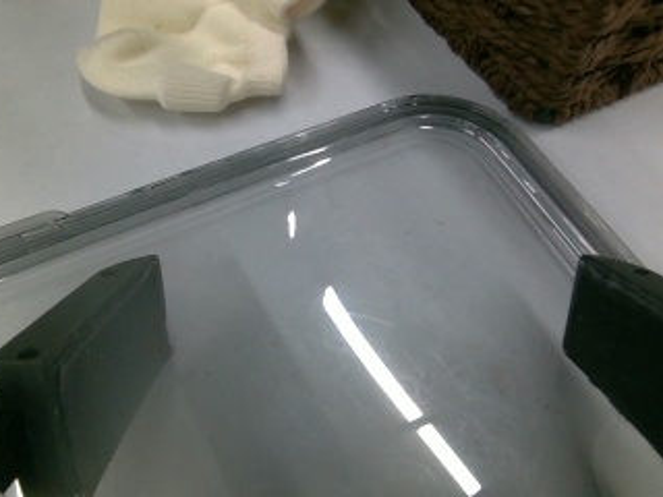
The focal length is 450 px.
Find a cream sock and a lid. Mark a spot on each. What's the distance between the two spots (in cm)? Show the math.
Cream sock: pixel (189, 54), depth ≈ 14.3 cm
Lid: pixel (369, 247), depth ≈ 11.8 cm
Offset in the image plane ≈ 8.2 cm
Depth offset = 14.3 − 11.8 = 2.5 cm
Straight-line distance = √(offset in the image plane² + depth offset²) = √(8.2² + 2.5²) = 8.6 cm
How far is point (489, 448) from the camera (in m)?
0.094
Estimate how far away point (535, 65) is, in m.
0.123
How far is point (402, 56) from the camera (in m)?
0.153
